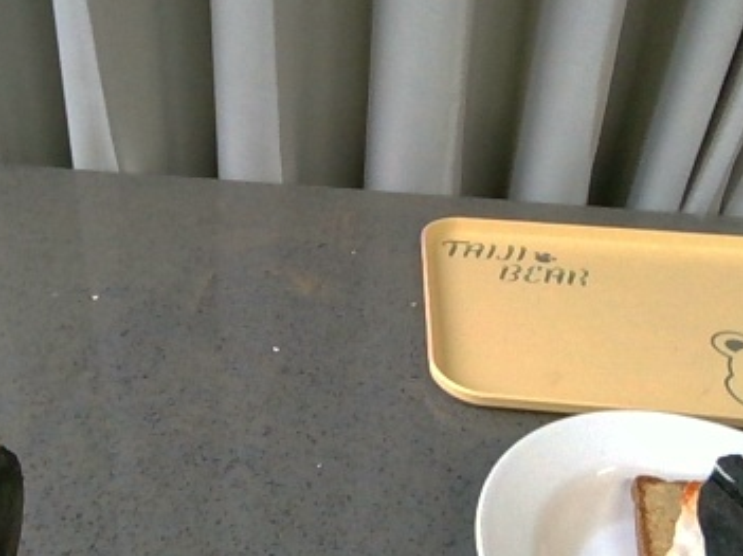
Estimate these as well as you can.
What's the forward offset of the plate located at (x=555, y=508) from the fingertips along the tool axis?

Approx. 221 millimetres.

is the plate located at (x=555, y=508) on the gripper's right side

Yes.

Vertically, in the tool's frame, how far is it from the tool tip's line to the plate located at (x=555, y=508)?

About 219 millimetres down.

